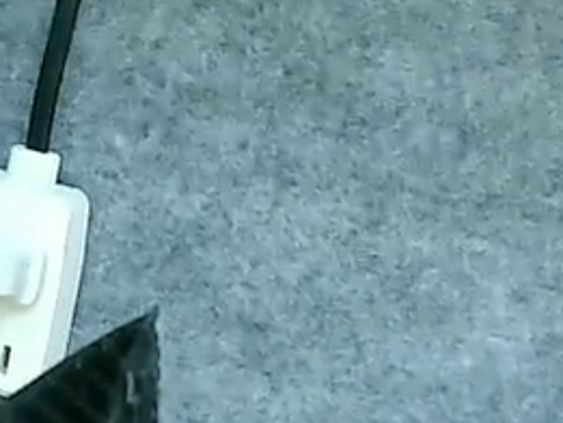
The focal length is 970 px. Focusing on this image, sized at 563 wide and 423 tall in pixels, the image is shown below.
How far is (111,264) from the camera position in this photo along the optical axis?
24.4 centimetres

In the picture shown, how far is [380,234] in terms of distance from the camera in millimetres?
235

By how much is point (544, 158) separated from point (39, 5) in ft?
0.418

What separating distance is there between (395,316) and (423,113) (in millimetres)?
49

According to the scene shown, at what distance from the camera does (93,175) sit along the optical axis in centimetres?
24.3

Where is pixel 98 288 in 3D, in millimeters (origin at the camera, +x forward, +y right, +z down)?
(245, -47, 20)

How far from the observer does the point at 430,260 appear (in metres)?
0.234

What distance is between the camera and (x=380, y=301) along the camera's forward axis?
236 millimetres

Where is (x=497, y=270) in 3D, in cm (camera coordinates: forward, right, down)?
(23.2, 5.0, 1.4)

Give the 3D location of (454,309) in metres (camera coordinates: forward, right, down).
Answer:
(0.234, 0.041, 0.023)

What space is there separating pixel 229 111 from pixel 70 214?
0.047 meters

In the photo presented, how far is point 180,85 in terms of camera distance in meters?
0.238

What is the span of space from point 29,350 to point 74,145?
5.2 centimetres

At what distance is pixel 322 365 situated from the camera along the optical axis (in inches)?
9.42

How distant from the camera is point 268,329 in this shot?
0.240m

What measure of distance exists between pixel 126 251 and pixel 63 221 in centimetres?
1.8

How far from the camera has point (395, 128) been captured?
0.762 feet
